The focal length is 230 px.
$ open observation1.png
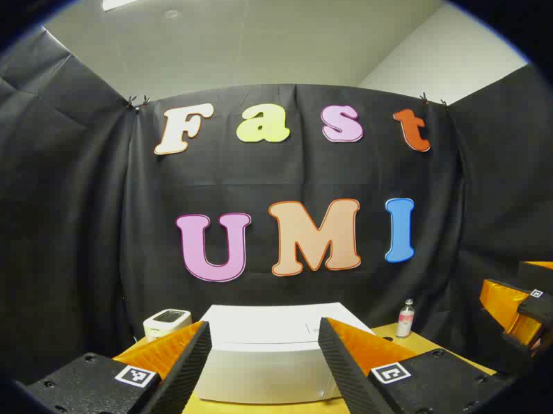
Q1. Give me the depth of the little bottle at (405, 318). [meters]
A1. Approximately 0.622m

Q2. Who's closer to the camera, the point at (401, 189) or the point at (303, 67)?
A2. The point at (401, 189)

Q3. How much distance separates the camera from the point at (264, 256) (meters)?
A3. Approximately 0.801m

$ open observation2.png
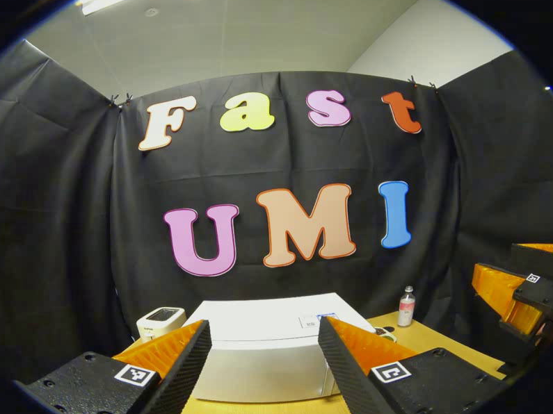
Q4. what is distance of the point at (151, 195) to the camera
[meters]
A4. Approximately 0.787m

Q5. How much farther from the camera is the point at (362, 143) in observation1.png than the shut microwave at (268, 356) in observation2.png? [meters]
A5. 0.565m

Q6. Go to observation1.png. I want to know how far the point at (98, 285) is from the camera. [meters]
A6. Approximately 0.620m

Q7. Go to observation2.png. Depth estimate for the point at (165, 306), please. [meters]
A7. Approximately 0.670m

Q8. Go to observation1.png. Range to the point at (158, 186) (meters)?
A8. Approximately 0.823m

